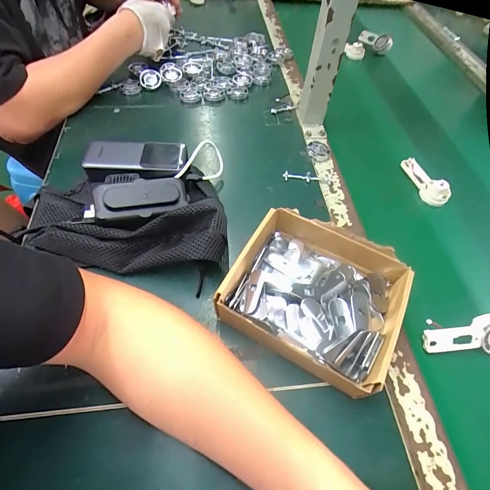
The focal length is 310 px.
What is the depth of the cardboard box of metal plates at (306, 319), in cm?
33.9
